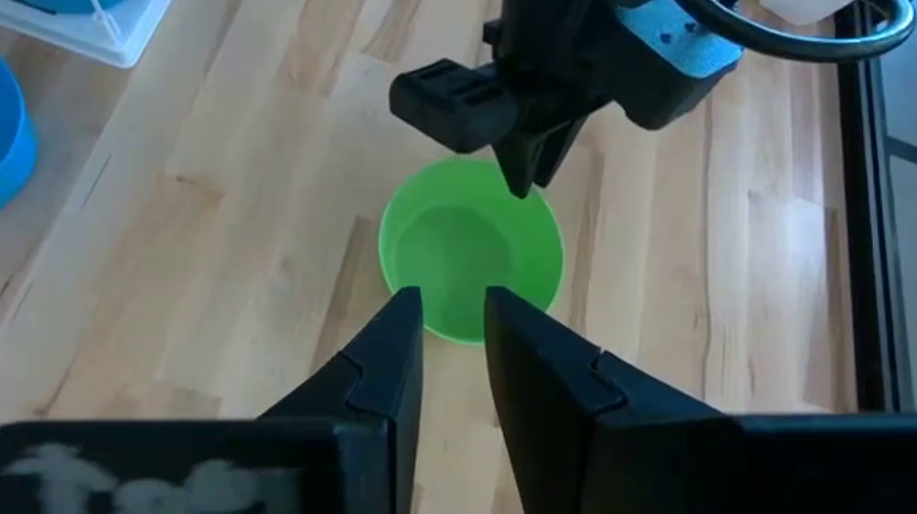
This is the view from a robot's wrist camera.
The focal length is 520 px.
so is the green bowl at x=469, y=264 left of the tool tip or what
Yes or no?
no
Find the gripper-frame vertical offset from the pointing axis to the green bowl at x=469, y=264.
You'd move 94 millimeters down.
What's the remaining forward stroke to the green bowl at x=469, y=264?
231 millimeters more.
